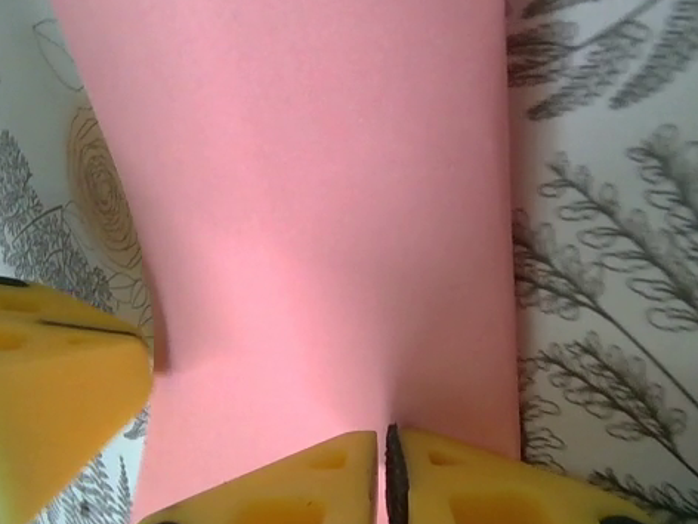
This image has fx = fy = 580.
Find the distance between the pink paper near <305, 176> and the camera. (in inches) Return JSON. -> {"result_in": 3.4}
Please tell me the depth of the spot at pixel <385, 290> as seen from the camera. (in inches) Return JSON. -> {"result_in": 3.3}
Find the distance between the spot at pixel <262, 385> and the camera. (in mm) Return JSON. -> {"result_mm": 116}
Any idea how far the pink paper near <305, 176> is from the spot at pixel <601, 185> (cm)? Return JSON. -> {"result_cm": 4.3}
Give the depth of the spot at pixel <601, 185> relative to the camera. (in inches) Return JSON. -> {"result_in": 2.4}
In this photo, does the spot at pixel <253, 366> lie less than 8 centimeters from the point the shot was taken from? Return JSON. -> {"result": false}
